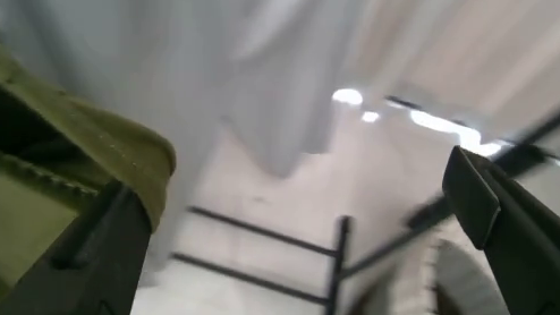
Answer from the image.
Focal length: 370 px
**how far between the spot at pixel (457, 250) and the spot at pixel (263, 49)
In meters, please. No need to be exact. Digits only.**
0.69

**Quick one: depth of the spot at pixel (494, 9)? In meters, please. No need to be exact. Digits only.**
1.03

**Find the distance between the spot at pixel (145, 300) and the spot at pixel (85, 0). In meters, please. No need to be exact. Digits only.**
0.86

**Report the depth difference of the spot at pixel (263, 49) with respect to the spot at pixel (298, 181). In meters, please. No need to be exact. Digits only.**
-0.73

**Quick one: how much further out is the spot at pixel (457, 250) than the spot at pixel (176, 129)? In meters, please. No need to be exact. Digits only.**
0.38

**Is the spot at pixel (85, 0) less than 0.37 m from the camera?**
yes

